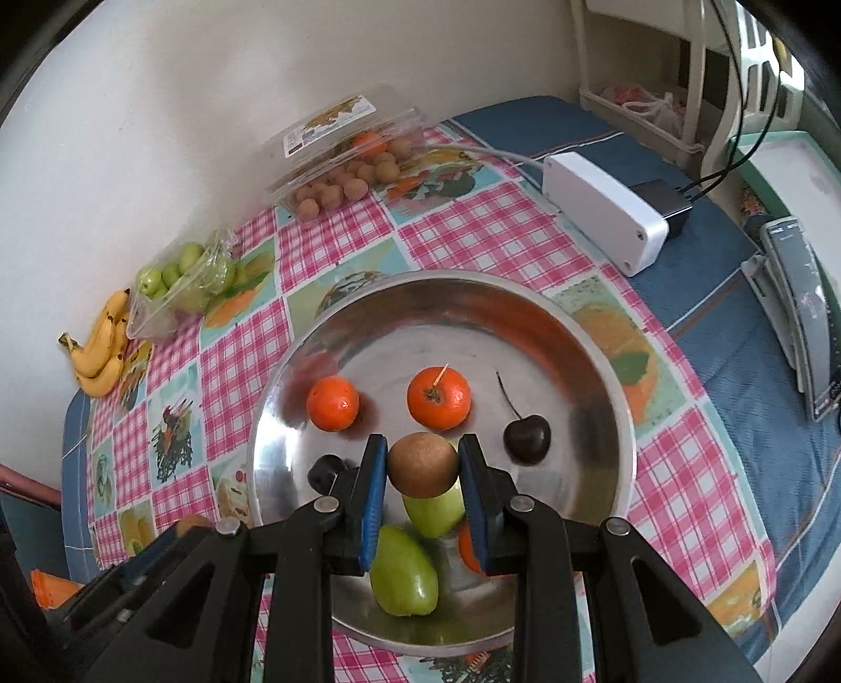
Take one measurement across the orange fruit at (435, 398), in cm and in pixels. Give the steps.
Actual size: about 3.6 cm
Edges: (406, 400), (470, 397)
Apparent size = sqrt((470 - 406)^2 + (400 - 397)^2) = 64 px
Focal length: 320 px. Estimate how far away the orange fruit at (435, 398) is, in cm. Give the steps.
Distance = focal length * actual size / apparent size = 320 * 3.6 / 64 = 18.0 cm
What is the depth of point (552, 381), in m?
0.183
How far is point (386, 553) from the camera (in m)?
0.148
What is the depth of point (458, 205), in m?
0.270
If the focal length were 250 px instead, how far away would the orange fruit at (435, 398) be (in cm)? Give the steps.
Distance = focal length * actual size / apparent size = 250 * 3.6 / 64 = 14.1 cm
